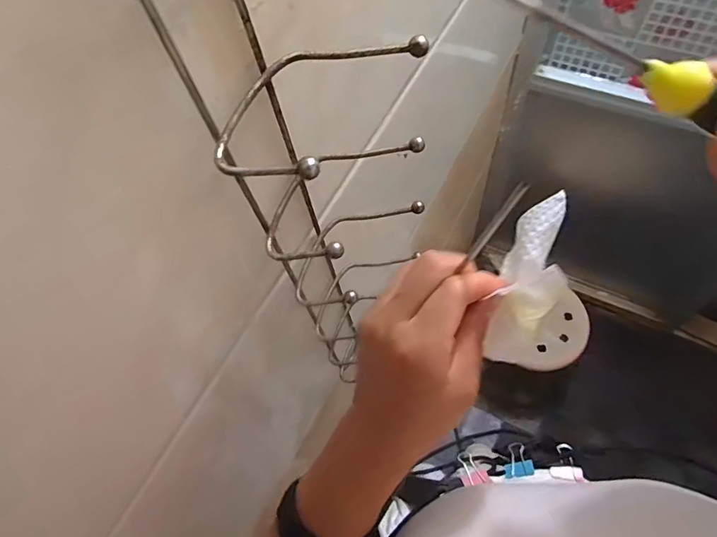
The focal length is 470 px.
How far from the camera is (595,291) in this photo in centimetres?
157.8

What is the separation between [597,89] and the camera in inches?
40.48

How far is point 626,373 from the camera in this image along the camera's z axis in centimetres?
150.2

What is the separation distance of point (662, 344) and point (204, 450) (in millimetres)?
1523

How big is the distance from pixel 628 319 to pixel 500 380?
46.9cm

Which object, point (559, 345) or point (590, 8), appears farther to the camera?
point (559, 345)

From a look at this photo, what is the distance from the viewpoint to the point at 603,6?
89.1 cm

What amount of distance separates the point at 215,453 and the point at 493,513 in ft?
1.140

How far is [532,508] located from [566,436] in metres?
1.327

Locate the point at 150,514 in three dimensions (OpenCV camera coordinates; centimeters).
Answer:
(-19.7, 23.4, 44.5)

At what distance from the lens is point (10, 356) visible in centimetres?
30.0

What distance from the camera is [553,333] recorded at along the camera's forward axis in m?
1.227

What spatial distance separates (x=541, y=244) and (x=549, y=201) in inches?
0.91

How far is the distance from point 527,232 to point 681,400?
1.578 metres

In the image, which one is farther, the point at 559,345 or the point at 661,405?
the point at 661,405

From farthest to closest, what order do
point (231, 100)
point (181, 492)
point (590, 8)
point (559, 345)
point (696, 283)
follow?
point (696, 283), point (559, 345), point (590, 8), point (181, 492), point (231, 100)

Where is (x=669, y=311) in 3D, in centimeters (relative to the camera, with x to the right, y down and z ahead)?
(99.9, 13.7, 150.3)

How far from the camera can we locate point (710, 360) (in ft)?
4.767

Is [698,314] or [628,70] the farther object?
[698,314]

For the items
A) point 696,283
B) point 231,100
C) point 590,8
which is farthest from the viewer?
point 696,283

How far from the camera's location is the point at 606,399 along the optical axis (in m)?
1.482

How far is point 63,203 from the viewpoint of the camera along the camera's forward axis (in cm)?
32.9

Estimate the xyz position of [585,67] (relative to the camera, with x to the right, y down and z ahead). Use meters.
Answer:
(0.485, -0.429, 0.999)
